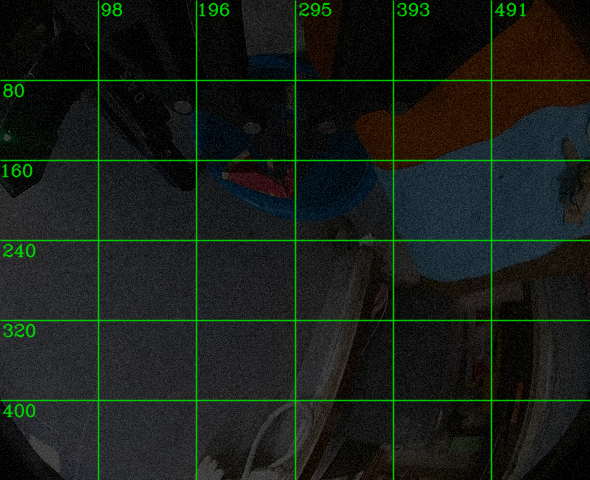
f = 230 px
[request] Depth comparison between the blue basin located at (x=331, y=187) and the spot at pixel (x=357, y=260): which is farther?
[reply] The spot at pixel (x=357, y=260).
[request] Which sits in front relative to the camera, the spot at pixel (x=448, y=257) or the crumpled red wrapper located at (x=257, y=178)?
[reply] The crumpled red wrapper located at (x=257, y=178).
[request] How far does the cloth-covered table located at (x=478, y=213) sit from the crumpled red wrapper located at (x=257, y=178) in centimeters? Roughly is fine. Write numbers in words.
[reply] Sixteen centimetres.
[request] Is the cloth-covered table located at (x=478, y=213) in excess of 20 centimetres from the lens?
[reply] No.
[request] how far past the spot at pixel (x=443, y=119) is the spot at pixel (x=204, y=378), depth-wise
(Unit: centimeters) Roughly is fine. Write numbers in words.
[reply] Thirty-nine centimetres.
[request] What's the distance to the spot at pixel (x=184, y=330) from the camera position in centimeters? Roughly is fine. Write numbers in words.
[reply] Forty-eight centimetres.
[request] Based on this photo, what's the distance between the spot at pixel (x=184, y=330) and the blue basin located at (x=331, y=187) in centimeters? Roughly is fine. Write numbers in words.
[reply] Forty-eight centimetres.
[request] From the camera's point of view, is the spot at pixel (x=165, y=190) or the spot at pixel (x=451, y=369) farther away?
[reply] The spot at pixel (x=451, y=369).
